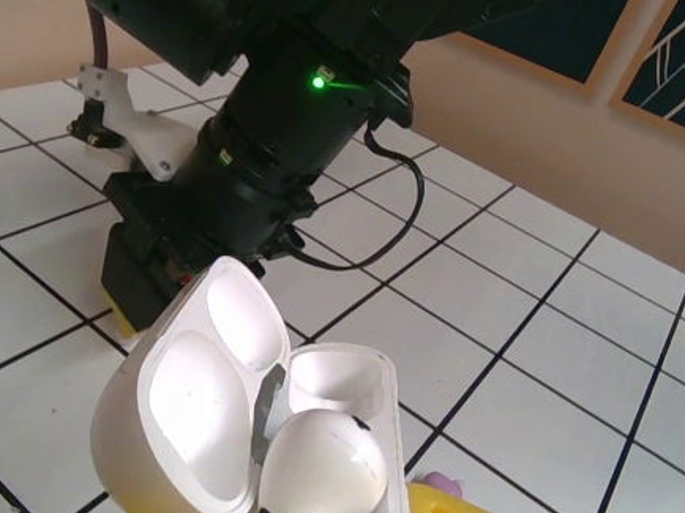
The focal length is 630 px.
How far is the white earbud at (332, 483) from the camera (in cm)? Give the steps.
True span ≈ 1.5 cm
Endpoints: (261, 477), (384, 489)
Span in the image = √((384 - 261)² + (489 - 477)²) = 124 px
Depth = focal length · true span / span in the image = 630 · 1.5 / 124 = 7.6 cm
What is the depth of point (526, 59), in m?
0.70
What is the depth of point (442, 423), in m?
0.38
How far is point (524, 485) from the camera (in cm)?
36.1
